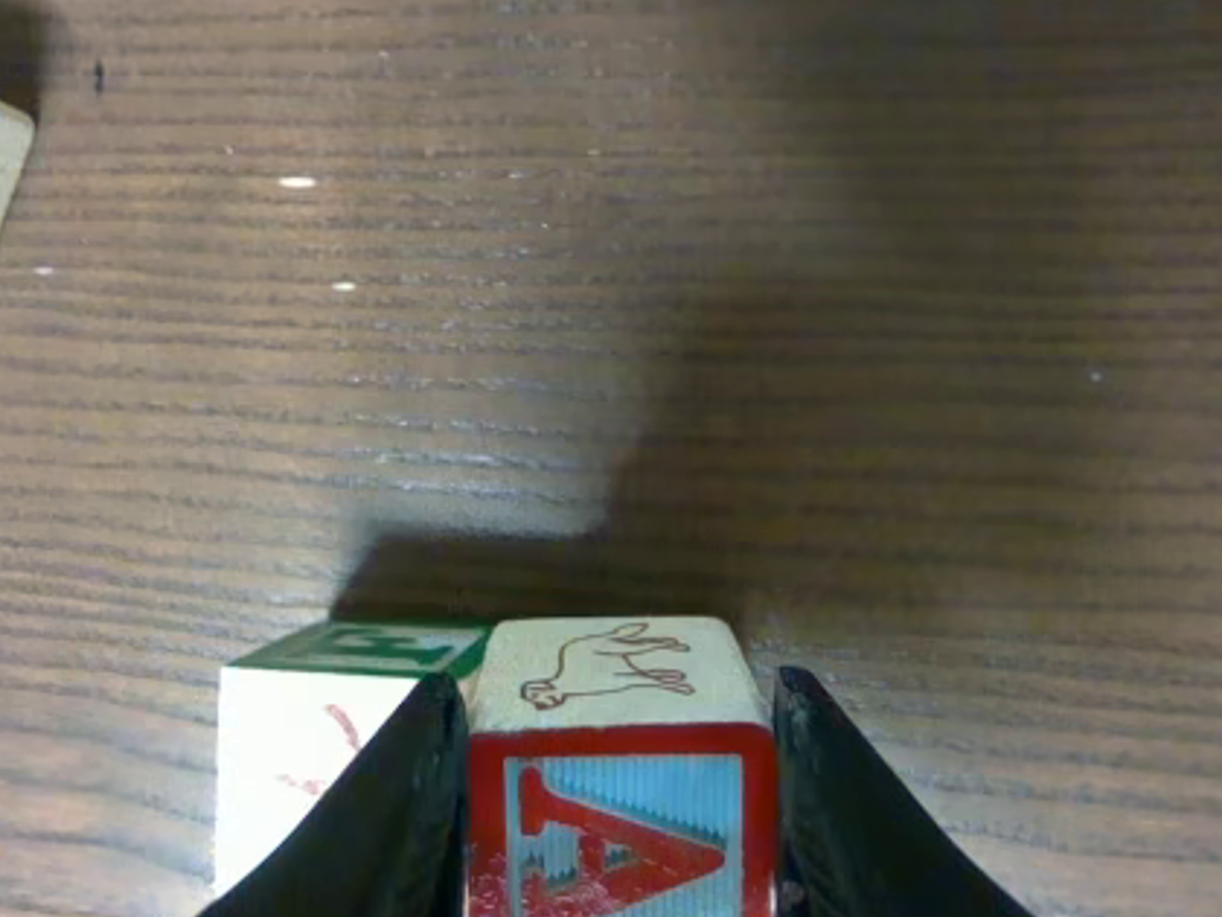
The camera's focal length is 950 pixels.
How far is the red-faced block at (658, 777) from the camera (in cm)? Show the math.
Real size: about 2.6 cm
Edges: (472, 777), (775, 777)
Size in pixels = 775 - 472 = 303 px
Distance = focal length * real size / size in pixels = 950 * 2.6 / 303 = 8.2 cm
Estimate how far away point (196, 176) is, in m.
0.145
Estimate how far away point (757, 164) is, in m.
0.133
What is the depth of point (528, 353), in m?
0.137
